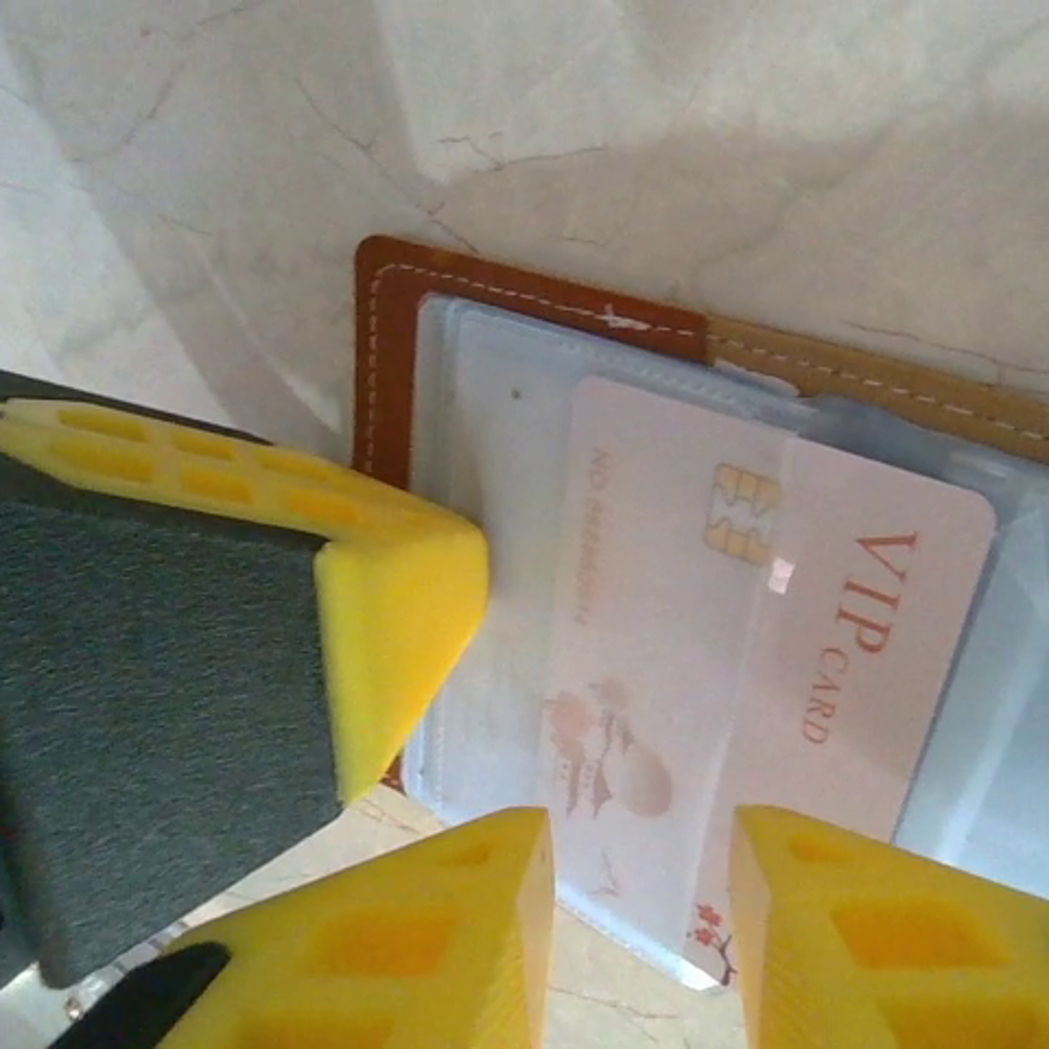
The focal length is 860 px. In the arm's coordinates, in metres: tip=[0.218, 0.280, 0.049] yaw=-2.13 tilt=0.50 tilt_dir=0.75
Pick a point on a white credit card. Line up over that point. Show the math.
White credit card: pixel (768, 637)
Spot straight below the gripper: (740, 720)
Error right in the image ≈ 0.004 m
Error up in the image ≈ 0.013 m
Image right, in the arm's axes = (cos(yaw), sin(yaw)) = (cos(-2.13), sin(-2.13)) = (-0.531, -0.848)
Image up, in the arm's axes = (-sin(yaw), cos(yaw)) = (0.848, -0.531)
Move = error right · image right + error up · image up = 0.004 · (-0.531, -0.848) + 0.013 · (0.848, -0.531) = (0.009, -0.010) m
Target = tip + move = (0.218, 0.280) + (0.009, -0.010) = (0.227, 0.270) m
Length of the move = √(0.009² + (-0.010)²) = 0.013 m
Lined up before the move (within 0.02 m)? 0.013 < 0.02, so yes
